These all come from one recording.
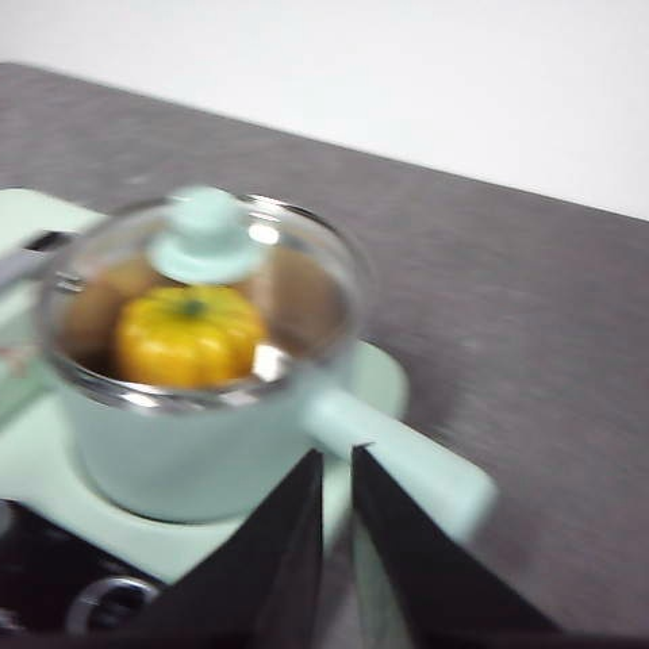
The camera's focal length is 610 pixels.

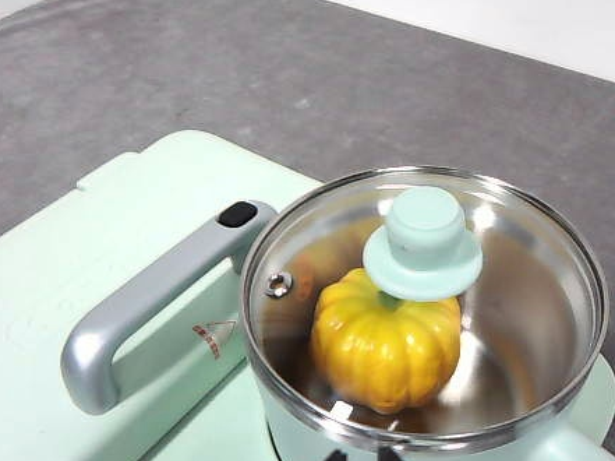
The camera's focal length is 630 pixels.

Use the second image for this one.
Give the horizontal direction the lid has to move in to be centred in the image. Left.
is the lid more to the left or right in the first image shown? Left.
